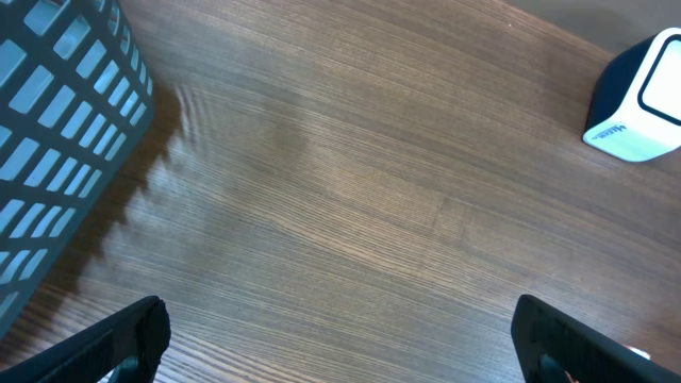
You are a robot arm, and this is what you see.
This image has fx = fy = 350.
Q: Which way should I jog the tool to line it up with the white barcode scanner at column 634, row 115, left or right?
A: right
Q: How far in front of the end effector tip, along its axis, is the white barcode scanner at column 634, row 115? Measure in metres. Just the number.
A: 0.300
